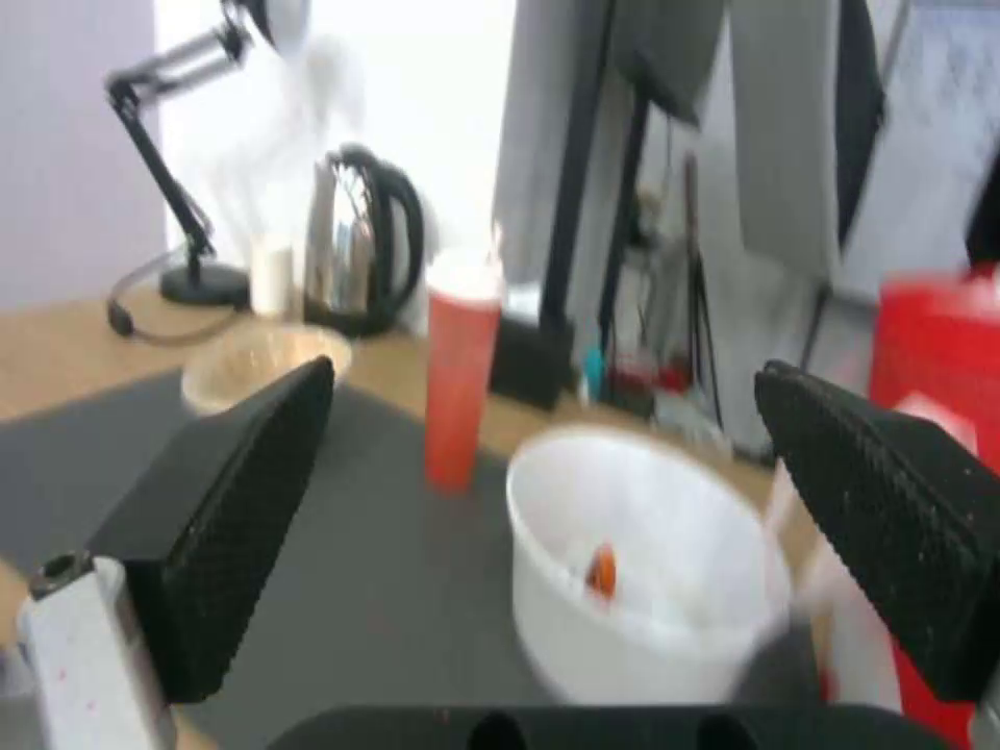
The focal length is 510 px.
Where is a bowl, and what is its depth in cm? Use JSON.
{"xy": [703, 581], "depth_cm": 46.1}
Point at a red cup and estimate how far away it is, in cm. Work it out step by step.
Position in the image: (464, 324)
Opposite edges: (427, 389), (484, 397)
Size in the image = √((484 - 427)² + (397 - 389)²) = 58 px
Actual size ≈ 6.1 cm
Depth = focal length × actual size / size in the image = 510 × 6.1 / 58 = 53.6 cm
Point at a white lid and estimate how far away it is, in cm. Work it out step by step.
Position in the image: (467, 274)
Opposite edges: (426, 276), (503, 276)
Size in the image = 503 - 426 = 77 px
Actual size ≈ 7.9 cm
Depth = focal length × actual size / size in the image = 510 × 7.9 / 77 = 52.3 cm
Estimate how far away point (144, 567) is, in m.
0.07
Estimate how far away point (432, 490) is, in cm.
56.5
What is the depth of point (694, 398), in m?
2.32
